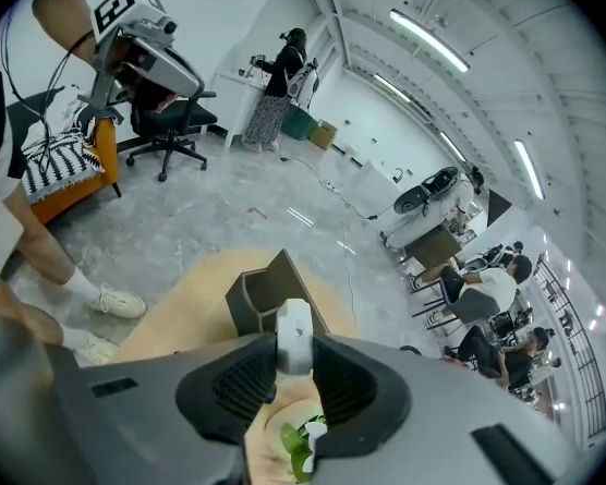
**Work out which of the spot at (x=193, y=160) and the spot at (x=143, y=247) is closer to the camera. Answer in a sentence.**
The spot at (x=143, y=247) is closest.

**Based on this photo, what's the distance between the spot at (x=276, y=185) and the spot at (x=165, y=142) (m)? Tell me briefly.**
About 1.14 m.

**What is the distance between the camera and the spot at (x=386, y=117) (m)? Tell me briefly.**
About 4.38 m.

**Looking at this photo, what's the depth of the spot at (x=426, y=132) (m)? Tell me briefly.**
Close to 4.15 m.

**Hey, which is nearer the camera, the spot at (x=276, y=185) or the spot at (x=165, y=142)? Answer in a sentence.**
The nearer one is the spot at (x=165, y=142).

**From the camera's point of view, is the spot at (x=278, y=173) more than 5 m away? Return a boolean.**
false

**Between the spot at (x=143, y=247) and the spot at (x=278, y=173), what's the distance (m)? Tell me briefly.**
1.61 m or so.

